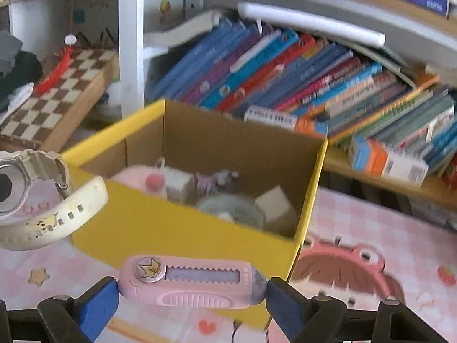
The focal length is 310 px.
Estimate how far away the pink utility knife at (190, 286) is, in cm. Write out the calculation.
True size ≈ 2.3 cm
Edge pixels: (189, 307), (193, 258)
Apparent size = √((193 − 189)² + (307 − 258)²) = 49 px
Depth = focal length × true size ÷ apparent size = 310 × 2.3 ÷ 49 = 14.6 cm
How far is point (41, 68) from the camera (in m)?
0.64
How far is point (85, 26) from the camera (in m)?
0.79
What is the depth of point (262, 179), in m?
0.43
